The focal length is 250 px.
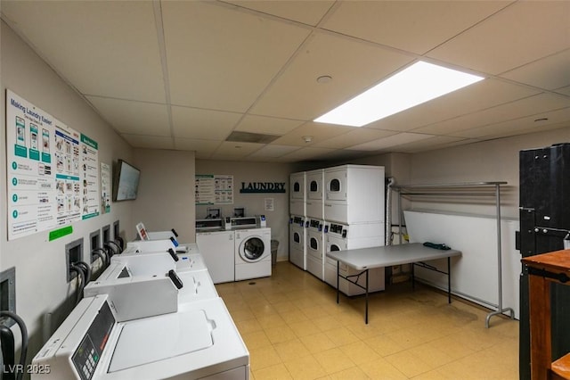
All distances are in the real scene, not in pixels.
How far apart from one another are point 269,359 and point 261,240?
7.99 feet

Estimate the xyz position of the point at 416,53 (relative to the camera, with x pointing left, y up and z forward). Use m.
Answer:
(-0.65, 0.67, 1.24)

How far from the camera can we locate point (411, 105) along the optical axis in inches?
79.7

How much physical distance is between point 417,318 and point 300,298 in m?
1.56

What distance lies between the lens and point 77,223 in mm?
1647

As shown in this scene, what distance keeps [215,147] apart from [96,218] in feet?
6.57

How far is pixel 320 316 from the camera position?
324 centimetres

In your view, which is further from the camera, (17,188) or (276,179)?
(276,179)

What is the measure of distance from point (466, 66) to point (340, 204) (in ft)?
9.30

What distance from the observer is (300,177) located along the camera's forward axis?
17.3 ft

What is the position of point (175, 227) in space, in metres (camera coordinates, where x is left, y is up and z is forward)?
(1.77, -0.59, 4.04)

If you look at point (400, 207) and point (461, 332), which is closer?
point (461, 332)

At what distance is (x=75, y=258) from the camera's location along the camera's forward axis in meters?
1.65

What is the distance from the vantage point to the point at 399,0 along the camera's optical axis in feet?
2.90

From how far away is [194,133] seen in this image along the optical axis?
2881 mm

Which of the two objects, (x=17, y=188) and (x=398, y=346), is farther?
(x=398, y=346)

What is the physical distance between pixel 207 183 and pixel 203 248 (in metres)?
1.43

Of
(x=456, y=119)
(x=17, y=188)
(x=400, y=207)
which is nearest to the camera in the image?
(x=17, y=188)

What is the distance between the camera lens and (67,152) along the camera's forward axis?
1.49m

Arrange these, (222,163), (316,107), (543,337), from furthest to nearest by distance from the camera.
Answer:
(222,163)
(316,107)
(543,337)

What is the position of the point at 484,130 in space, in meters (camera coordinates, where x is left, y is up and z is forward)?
(-2.23, 0.66, 2.81)

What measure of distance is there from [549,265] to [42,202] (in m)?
2.06

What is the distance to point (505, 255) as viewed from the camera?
3.17 m
